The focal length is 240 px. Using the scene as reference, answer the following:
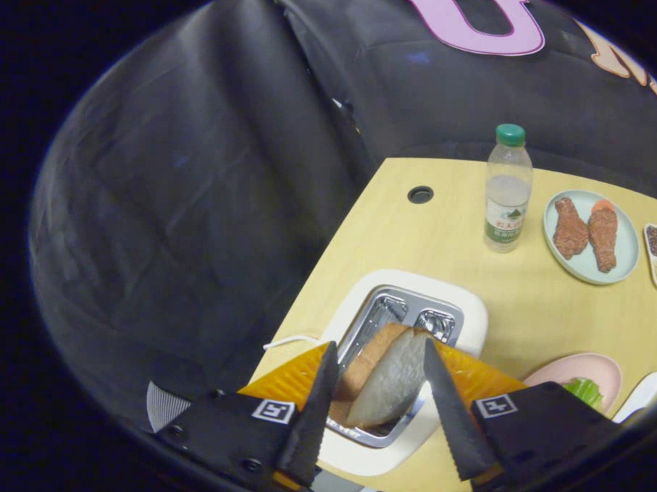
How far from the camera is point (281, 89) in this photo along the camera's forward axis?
0.492 meters

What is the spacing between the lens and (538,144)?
37.7 centimetres

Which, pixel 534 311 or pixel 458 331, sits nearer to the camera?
pixel 458 331

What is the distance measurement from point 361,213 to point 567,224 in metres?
0.423

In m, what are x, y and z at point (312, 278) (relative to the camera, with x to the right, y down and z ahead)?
(-0.033, 0.071, 0.461)

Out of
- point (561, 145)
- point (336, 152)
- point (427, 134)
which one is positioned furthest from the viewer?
point (336, 152)

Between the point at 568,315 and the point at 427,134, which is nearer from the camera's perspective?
the point at 568,315

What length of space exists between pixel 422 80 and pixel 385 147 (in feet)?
0.930

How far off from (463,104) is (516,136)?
0.417 m

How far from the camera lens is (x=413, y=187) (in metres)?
0.504

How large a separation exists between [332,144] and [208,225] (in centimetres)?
42.7

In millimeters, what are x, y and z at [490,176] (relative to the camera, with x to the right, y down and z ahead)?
(184, -98, 219)

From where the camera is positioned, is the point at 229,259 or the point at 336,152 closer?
the point at 229,259

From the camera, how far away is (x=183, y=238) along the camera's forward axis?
1.591 ft

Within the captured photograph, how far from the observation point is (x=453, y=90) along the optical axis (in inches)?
15.92

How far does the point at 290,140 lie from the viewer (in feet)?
1.906

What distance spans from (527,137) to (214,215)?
81.3cm

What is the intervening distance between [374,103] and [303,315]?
0.644m

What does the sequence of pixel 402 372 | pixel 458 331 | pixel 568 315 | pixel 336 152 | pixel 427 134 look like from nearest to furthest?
1. pixel 402 372
2. pixel 458 331
3. pixel 568 315
4. pixel 427 134
5. pixel 336 152

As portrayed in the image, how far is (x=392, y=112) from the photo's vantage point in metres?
0.556

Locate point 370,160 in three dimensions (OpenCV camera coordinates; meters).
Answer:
(0.126, -0.327, 0.732)

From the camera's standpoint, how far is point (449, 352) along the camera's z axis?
10.4cm

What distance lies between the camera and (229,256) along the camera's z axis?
57.4cm
